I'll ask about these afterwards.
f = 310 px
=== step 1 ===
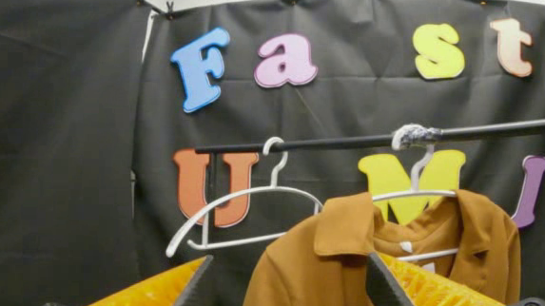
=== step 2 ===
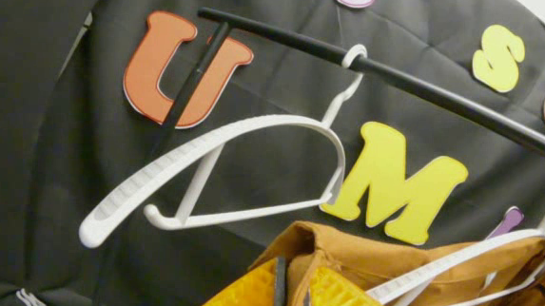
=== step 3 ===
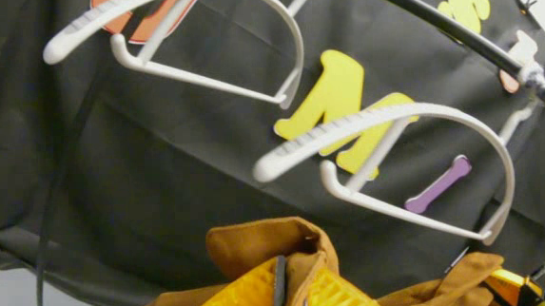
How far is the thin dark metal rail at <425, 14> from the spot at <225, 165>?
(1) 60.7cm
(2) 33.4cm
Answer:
1
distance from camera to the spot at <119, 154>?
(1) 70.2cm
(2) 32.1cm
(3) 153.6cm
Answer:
1
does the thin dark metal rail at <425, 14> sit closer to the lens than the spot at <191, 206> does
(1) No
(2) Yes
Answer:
2
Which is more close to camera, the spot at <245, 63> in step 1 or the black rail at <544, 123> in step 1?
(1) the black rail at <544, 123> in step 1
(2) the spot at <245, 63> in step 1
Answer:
1
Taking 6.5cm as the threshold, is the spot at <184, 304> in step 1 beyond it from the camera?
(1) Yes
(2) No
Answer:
1
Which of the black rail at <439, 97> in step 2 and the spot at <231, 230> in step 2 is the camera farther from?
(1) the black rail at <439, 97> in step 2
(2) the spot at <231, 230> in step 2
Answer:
2
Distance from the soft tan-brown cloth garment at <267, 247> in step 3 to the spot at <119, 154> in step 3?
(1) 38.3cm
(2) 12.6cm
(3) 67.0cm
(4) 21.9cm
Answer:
3
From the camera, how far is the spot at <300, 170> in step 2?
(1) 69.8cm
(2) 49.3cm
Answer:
1
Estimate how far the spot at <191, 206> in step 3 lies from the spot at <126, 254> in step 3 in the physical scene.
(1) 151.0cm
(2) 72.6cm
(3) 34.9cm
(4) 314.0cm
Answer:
3
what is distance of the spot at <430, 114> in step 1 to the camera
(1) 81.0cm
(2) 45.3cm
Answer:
1
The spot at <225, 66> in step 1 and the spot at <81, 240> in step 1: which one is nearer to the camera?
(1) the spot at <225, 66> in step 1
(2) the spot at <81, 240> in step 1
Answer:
2
